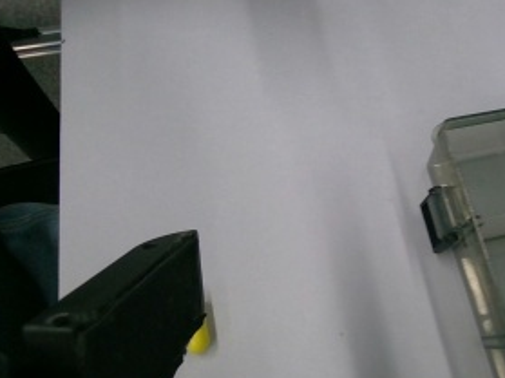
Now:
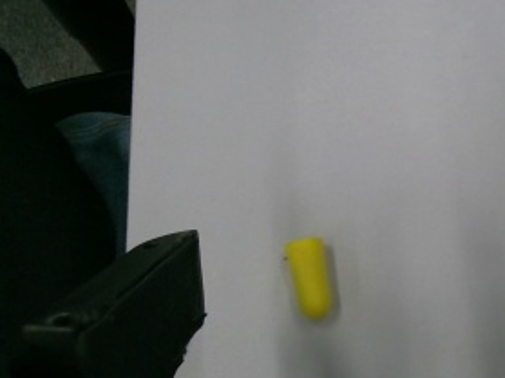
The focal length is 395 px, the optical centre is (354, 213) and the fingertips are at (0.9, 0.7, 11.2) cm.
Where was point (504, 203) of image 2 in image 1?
[328, 258]
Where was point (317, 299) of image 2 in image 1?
[200, 340]
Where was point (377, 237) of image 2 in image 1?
[242, 292]
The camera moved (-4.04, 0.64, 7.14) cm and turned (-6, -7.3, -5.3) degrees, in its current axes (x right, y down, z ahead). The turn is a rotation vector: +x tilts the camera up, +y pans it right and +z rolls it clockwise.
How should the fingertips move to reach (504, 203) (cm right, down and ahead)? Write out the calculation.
Same point in image 1: (328, 258)
Lens distortion: small
Without the rotation = (328, 258) rotated by (6, 7.3, 5.3) degrees = (376, 216)
Parallax in x = 376 - 504 = -128 px
Pixels from centre = 376 - 354 = 22 px
Depth = (focal length * move right - pixels from centre * move ahead) / parallax = (395 * (-4.04) - 22 * 7.14) / (-128) = (-1595.8 - 157.08) / (-128) = -1752.88 / (-128) = 13.7 cm
Right of the camera = (x - centre x) * depth / focal length = (504 - 354) * 13.7 / 395 = 5.2 cm
Down from the camera = (y - centre y) * depth / focal length = (203 - 213) * 13.7 / 395 = -0.3 cm
Offset = (right, down, depth) - fingertips = (5.2, -0.3, 13.7) - (0.9, 0.7, 11.2) = (4.3, -1.0, 2.5) cm
Between the fingers? no
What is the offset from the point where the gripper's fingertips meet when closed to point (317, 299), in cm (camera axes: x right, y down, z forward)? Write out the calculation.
Same point in image 1: (200, 340)
Lens distortion: small
Without the rotation = (200, 340) rotated by (6, 7.3, 5.3) degrees = (250, 280)
Parallax in x = 250 - 317 = -67 px
Pixels from centre = 250 - 354 = -104 px
Depth = (focal length * move right - pixels from centre * move ahead) / parallax = (395 * (-4.04) - (-104) * 7.14) / (-67) = (-1595.8 - (-742.56)) / (-67) = -853.24 / (-67) = 12.7 cm
Right of the camera = (x - centre x) * depth / focal length = (317 - 354) * 12.7 / 395 = -1.2 cm
Down from the camera = (y - centre y) * depth / focal length = (299 - 213) * 12.7 / 395 = 2.8 cm
Offset = (right, down, depth) - fingertips = (-1.2, 2.8, 12.7) - (0.9, 0.7, 11.2) = (-2.1, 2.1, 1.5) cm
Between the fingers? no
